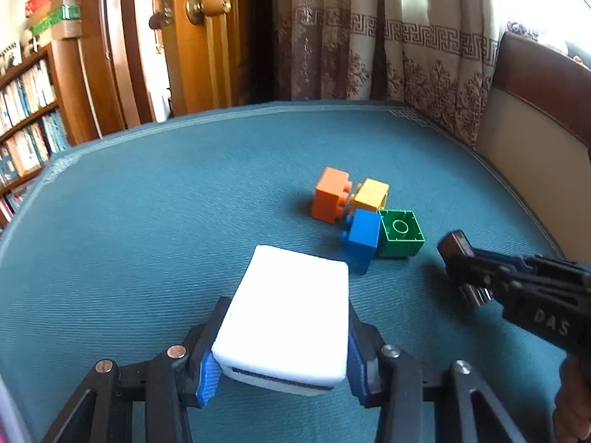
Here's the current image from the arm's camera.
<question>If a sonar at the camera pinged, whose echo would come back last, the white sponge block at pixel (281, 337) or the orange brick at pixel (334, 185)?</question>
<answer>the orange brick</answer>
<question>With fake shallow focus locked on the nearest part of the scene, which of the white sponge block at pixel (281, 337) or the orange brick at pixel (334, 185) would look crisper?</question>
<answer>the white sponge block</answer>
